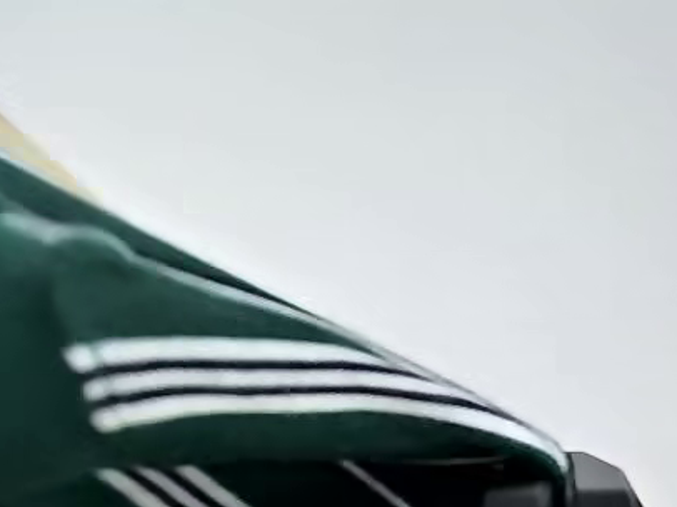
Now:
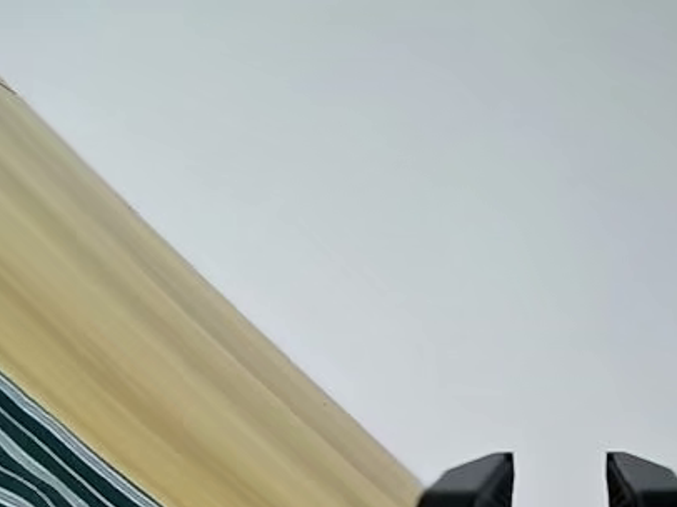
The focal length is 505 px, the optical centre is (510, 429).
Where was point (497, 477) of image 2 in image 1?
on the gripper
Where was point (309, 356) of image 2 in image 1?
hidden
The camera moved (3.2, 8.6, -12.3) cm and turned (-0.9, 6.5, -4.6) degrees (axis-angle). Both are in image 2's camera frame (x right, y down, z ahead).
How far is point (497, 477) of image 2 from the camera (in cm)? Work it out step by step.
Match in image 1: it moves with the camera, so can't triangulate
Depth ≈ 7.9 cm
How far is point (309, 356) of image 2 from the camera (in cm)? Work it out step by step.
Match in image 1: hidden, so can't triangulate
Depth ≈ 64.9 cm
